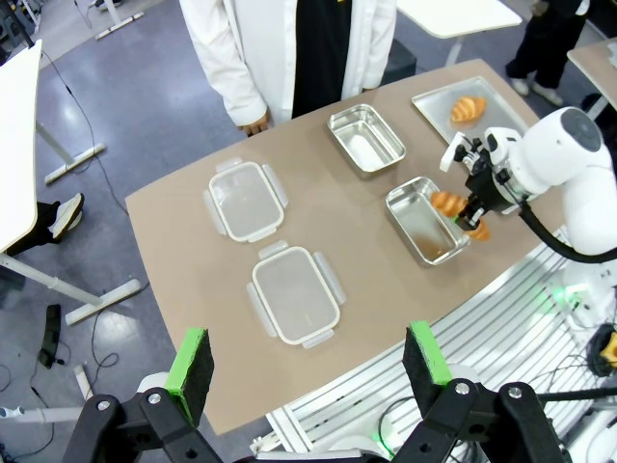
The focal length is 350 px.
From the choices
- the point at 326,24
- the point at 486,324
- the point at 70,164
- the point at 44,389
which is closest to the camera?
the point at 326,24

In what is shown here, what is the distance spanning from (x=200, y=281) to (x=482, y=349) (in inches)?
27.71

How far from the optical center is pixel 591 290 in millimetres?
718

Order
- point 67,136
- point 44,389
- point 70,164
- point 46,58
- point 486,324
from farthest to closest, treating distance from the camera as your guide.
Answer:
1. point 46,58
2. point 67,136
3. point 70,164
4. point 44,389
5. point 486,324

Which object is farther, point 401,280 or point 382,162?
point 382,162

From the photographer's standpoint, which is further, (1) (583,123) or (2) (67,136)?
(2) (67,136)

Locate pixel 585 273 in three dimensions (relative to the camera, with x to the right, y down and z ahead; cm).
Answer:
(76.4, 10.1, 74.5)

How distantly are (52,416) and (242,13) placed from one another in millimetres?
1522

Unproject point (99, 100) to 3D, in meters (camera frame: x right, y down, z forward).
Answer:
(-1.532, -0.999, 2.116)

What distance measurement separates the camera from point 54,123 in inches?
81.08

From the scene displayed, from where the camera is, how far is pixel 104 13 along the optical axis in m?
2.670

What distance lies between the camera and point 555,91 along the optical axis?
2024 mm

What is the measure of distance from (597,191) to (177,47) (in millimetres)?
2768

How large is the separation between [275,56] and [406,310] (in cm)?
61.3

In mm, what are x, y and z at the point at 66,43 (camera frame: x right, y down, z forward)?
(-2423, -1929, 2503)

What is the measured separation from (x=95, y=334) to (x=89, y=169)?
1045 millimetres

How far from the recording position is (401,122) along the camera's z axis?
2.872ft

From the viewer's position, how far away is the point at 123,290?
156.6cm

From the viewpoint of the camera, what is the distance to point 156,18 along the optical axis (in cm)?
250.1

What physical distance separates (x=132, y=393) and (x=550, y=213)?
1815 millimetres

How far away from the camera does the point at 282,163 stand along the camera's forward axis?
0.823 metres

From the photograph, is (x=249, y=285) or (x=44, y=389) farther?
(x=44, y=389)

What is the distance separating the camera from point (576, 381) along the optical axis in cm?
73.4
